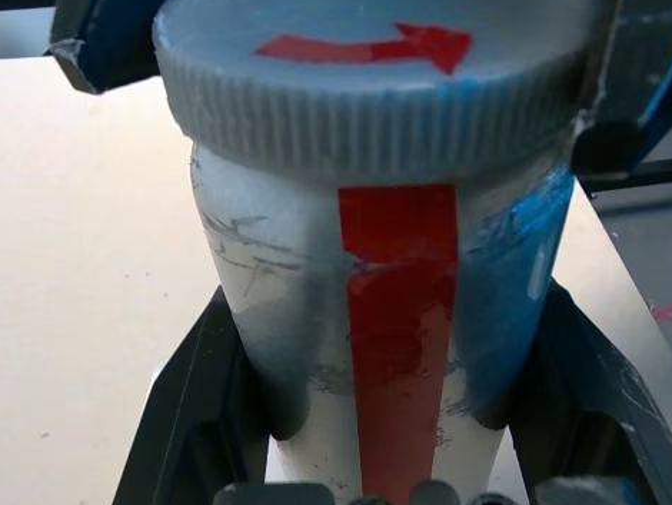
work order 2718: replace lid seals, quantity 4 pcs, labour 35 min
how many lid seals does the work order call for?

4 pcs

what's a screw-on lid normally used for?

it's used to close a container so the contents stay inside.

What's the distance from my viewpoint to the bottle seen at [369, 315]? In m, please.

0.070

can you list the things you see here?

there's a container with a ribbed lid, red tape and a red arrow on it, black gripper fingers, and a pale tabletop.

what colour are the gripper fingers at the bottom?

they're black.

